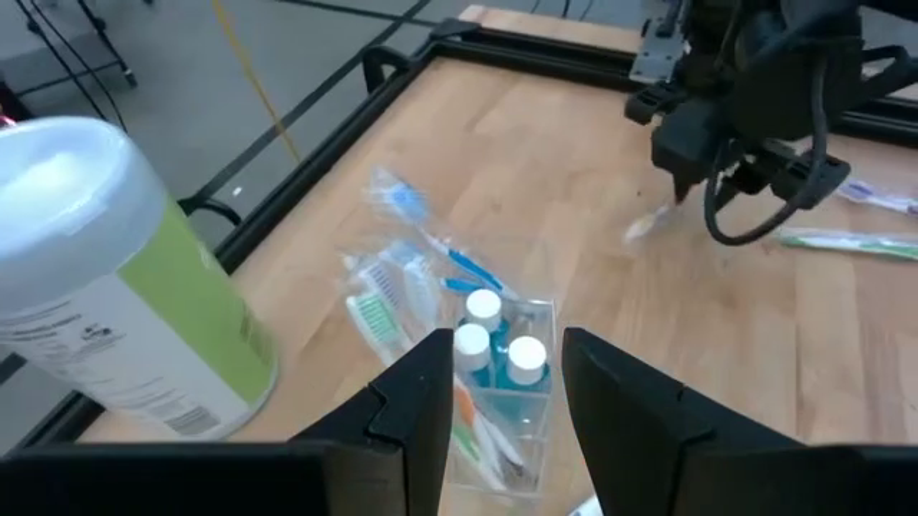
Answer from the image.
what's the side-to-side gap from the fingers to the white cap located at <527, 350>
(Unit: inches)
right 1.1
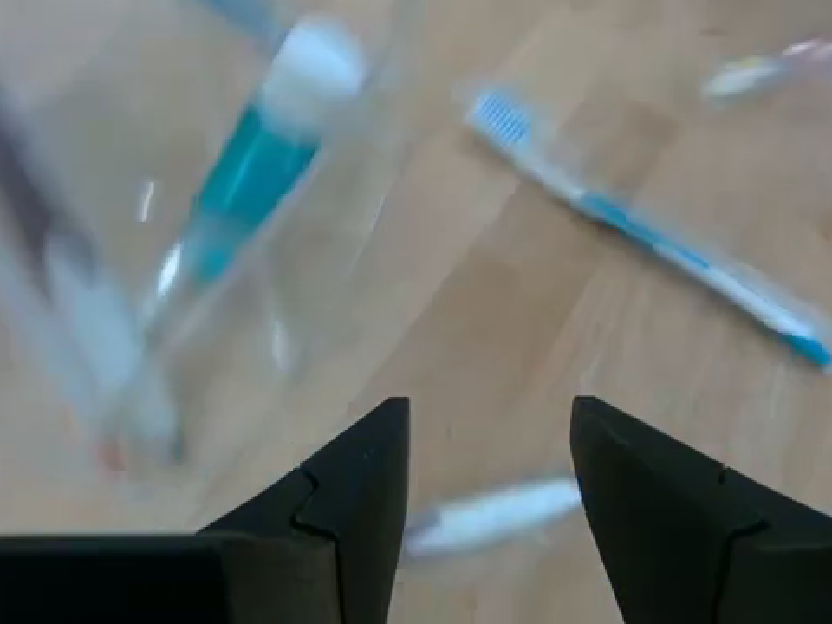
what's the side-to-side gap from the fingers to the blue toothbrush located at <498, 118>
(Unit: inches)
right 0.7
